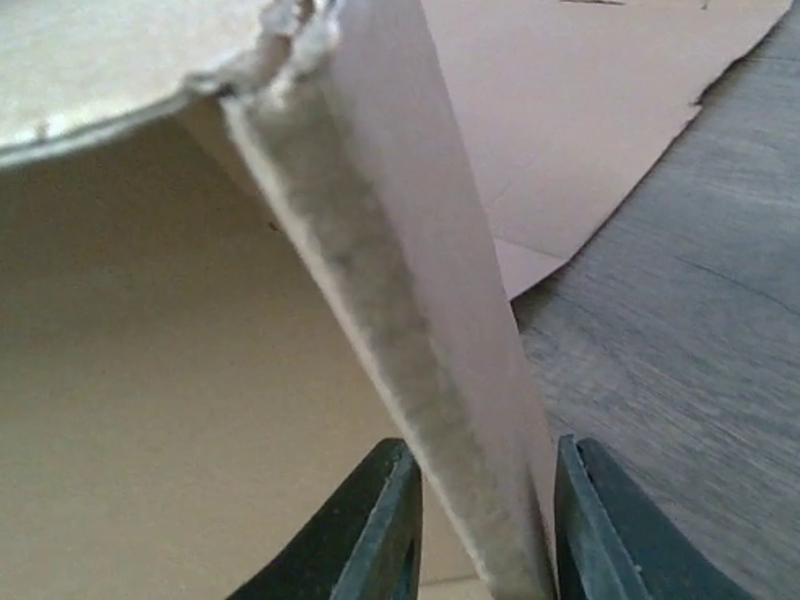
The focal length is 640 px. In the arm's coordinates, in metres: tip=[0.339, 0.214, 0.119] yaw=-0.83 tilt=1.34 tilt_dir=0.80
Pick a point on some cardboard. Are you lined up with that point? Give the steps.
Cardboard: pixel (604, 44)
Going straight down, the gripper lands: below the image
Error right in the image ~ 0.062 m
Error up in the image ~ 0.370 m
Image right, in the arm's axes = (cos(yaw), sin(yaw)) = (cos(-0.83), sin(-0.83)) = (0.675, -0.738)
Image up, in the arm's axes = (-sin(yaw), cos(yaw)) = (0.738, 0.675)
Move = error right * image right + error up * image up = 0.062 * (0.675, -0.738) + 0.370 * (0.738, 0.675) = (0.315, 0.204) m
Goal = tip + move = (0.339, 0.214) + (0.315, 0.204) = (0.654, 0.418) m
Length of the move = sqrt(0.315**2 + 0.204**2) = 0.375 m
Lined up (within 0.02 m)? 0.375 >= 0.02, so no
